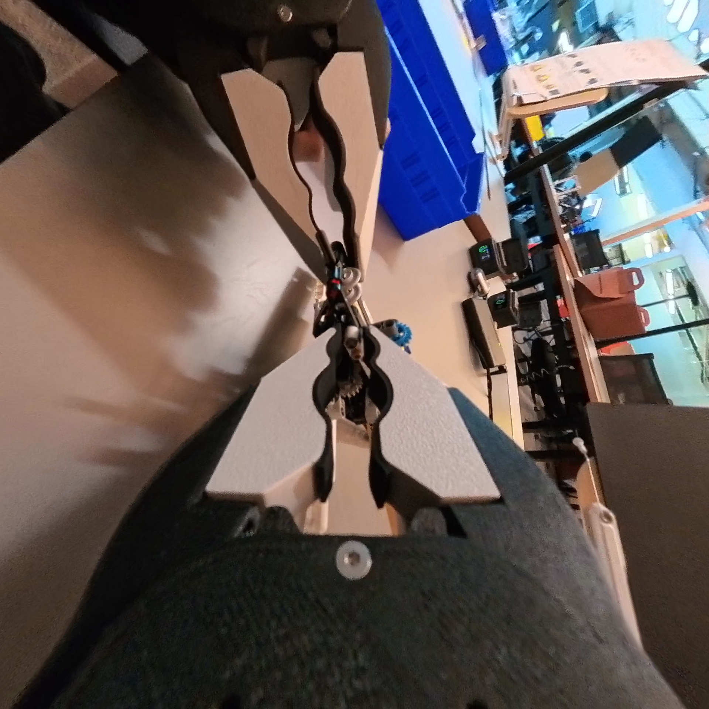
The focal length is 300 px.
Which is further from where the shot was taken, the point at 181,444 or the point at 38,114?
the point at 38,114

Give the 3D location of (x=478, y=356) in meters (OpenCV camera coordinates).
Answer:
(0.229, 0.003, 0.548)

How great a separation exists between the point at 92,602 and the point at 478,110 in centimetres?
133.5

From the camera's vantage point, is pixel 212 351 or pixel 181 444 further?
pixel 212 351

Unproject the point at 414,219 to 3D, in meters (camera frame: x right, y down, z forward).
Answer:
(0.080, -0.181, 0.398)

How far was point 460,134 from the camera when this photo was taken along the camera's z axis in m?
0.474

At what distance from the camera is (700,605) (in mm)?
267

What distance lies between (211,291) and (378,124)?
14.1cm

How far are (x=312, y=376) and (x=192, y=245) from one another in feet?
0.529

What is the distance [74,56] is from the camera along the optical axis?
29.98 inches

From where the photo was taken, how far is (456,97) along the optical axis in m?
0.447

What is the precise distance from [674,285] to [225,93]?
23.425 feet

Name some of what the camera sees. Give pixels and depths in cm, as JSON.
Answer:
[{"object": "blue bin", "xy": [430, 146], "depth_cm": 32.7}]

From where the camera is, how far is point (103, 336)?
0.507 feet

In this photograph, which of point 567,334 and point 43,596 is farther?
point 567,334

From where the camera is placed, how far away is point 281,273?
0.825ft

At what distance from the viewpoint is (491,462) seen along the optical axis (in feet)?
0.232

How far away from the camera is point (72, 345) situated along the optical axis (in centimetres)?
14.5
